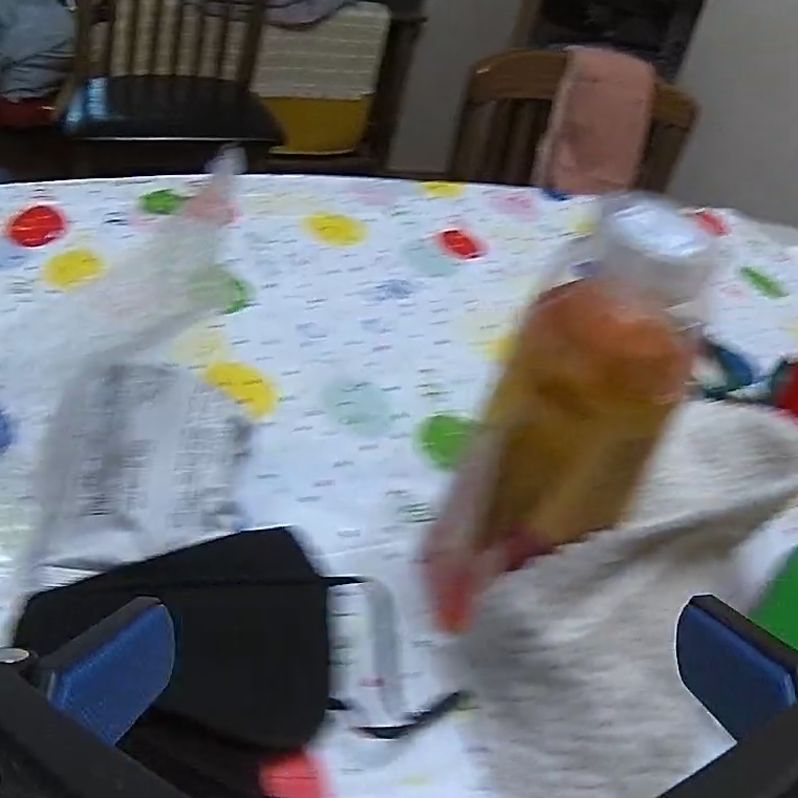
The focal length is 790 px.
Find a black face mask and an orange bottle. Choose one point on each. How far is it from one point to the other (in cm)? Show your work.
Black face mask: at (251, 695), depth ≈ 25.5 cm
Orange bottle: at (588, 392), depth ≈ 23.7 cm
Gap across the image ≈ 15.1 cm
Depth gap = 25.5 - 23.7 = 1.8 cm
Distance = √(gap across the image² + depth gap²) = √(15.1² + 1.8²) = 15.2 cm
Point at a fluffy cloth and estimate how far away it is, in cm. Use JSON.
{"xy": [594, 141], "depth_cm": 114.0}
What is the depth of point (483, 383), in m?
0.450
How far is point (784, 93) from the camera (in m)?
1.011
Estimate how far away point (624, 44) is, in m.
3.167
